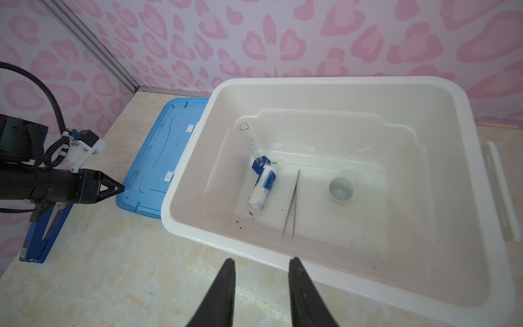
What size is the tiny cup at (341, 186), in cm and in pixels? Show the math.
Real size ≈ 4.4 cm
Edges: (336, 200), (345, 178)
Size in pixels = √((345 - 336)² + (200 - 178)²) = 24 px
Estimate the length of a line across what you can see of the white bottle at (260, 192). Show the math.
Real size ≈ 8.5 cm
Edges: (254, 208), (271, 166)
Size in pixels = √((271 - 254)² + (208 - 166)²) = 45 px
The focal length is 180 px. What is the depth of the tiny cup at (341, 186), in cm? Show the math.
Depth = focal length · real size / size in pixels = 180 · 4.4 / 24 = 33.0 cm
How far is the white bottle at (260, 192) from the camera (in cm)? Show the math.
Depth = focal length · real size / size in pixels = 180 · 8.5 / 45 = 34.0 cm
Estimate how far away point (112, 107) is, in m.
0.684
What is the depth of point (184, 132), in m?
0.521
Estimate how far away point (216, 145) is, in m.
0.308
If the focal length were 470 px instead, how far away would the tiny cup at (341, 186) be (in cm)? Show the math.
Depth = focal length · real size / size in pixels = 470 · 4.4 / 24 = 86.2 cm
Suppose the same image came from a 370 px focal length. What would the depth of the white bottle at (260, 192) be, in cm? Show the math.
Depth = focal length · real size / size in pixels = 370 · 8.5 / 45 = 69.9 cm
